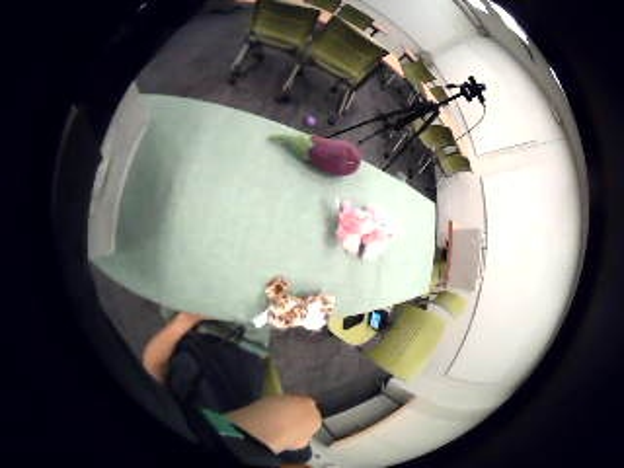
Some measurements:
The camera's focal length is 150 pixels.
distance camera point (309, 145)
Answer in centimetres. 29.1
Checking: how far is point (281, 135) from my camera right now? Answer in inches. 12.2
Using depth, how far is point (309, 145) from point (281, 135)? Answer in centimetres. 8.0
